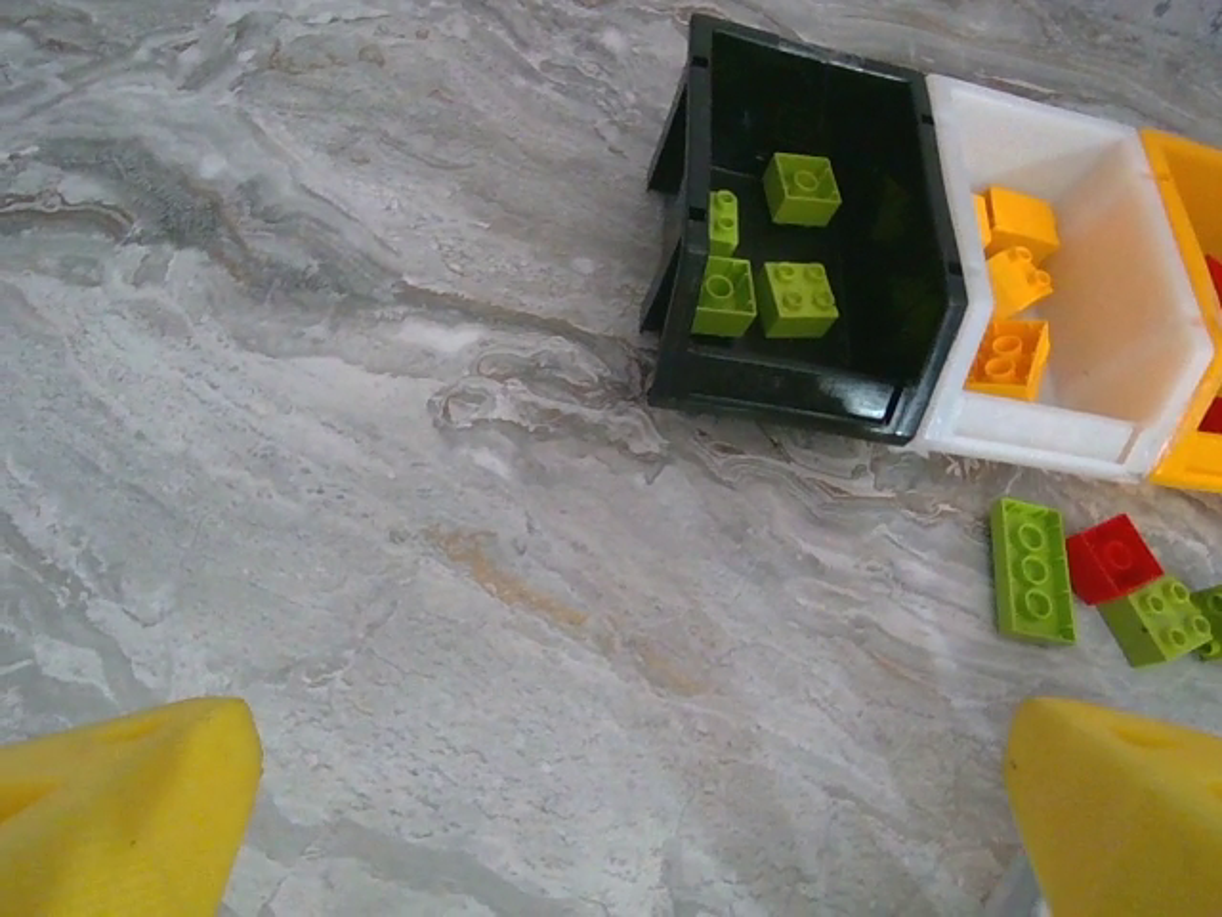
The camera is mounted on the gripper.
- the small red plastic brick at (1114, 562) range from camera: 33.6 cm
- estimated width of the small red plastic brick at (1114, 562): 3.7 cm
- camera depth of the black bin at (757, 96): 36.9 cm
